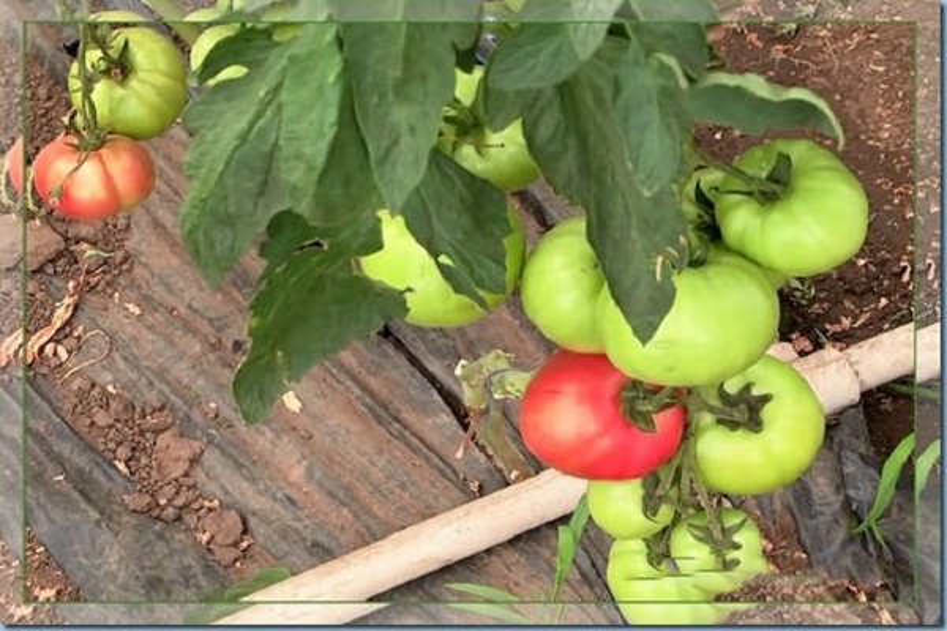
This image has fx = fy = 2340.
(1) narrower than 3.8 centimeters, the ripe red tomato at <592, 420>?
a) No b) Yes
Solution: a
(2) The unripe green tomato at <698, 327>: how long?
a) 11.5 centimeters b) 8.2 centimeters c) 16.1 centimeters
Solution: b
(3) What depth does the camera see the unripe green tomato at <698, 327> at?
a) 184.2 centimeters b) 318.8 centimeters c) 106.4 centimeters
Solution: c
(4) Which object has the greater depth, the white pvc pipe at <543, 499> or the green leaf at <608, 191>?
a) the green leaf b) the white pvc pipe
Solution: b
